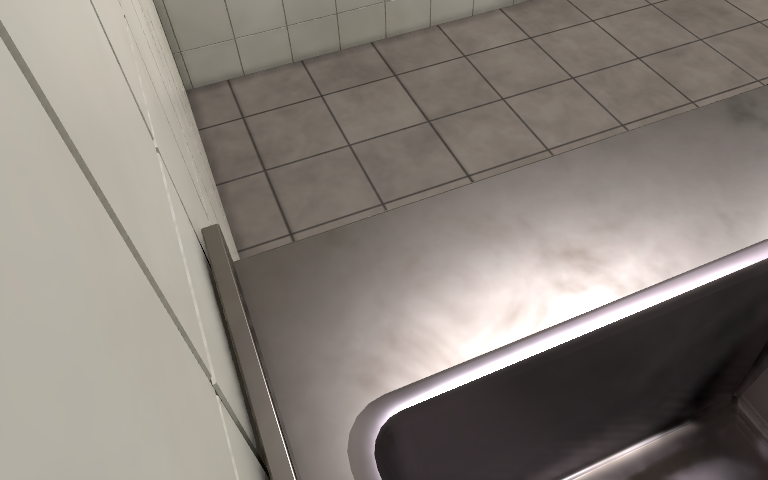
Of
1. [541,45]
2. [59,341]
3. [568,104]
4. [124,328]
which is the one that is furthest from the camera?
[541,45]

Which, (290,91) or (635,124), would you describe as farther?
(290,91)

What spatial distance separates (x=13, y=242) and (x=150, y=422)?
6.9cm

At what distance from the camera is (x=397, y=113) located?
6.835 ft

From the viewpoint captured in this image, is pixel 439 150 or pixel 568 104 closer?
pixel 439 150

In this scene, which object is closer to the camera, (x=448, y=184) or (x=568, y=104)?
(x=448, y=184)

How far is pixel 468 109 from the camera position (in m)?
2.084

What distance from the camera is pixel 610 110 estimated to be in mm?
2055

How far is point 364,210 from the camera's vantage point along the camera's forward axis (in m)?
1.794

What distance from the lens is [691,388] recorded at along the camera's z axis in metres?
0.405

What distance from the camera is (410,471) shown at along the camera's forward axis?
32.0 cm

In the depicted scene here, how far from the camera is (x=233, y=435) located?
0.303 metres

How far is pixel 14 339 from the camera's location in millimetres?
92

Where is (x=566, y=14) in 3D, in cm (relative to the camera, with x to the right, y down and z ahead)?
(77.6, -95.9, 245.9)

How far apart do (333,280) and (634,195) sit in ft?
1.036

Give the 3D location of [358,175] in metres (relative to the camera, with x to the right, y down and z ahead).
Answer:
(-0.083, -0.211, 1.891)

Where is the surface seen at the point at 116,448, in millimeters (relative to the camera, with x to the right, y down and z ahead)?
(-56, 44, 121)

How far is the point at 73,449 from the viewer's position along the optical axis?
0.100 meters

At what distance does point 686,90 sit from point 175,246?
2230mm

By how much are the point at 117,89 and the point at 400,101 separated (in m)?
1.874

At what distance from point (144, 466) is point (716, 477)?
0.417 metres

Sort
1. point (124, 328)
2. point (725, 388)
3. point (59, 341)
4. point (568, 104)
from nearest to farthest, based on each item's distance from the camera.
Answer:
point (59, 341) < point (124, 328) < point (725, 388) < point (568, 104)

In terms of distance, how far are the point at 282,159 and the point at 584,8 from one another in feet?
4.928
